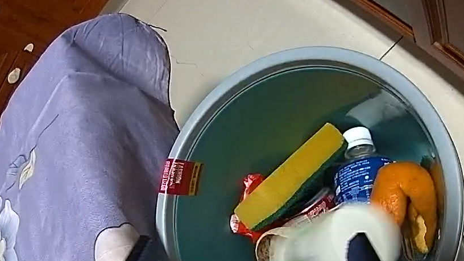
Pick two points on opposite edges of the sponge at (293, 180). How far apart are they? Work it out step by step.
Actual size: about 12.6 cm
Edges: (245, 225), (342, 137)
Apparent size = sqrt((342 - 245)^2 + (225 - 137)^2) = 131 px
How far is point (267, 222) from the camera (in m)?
0.31
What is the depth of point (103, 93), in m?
0.35
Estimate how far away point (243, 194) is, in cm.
36.1
